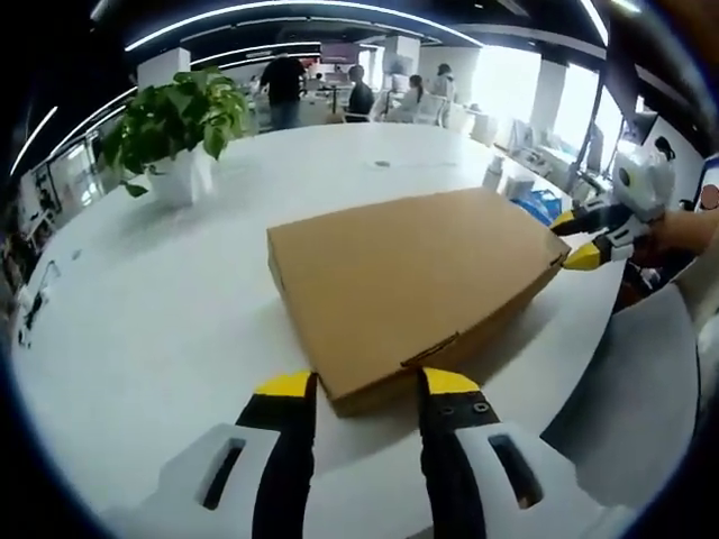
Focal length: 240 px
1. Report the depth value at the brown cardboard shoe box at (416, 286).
14.7cm.
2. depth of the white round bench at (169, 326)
20.4cm.
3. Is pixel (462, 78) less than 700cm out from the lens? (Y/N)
Y.
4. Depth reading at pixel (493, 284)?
15.3cm.
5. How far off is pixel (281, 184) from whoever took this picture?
45.8cm.
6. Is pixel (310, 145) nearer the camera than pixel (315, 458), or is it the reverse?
Pixel (315, 458).
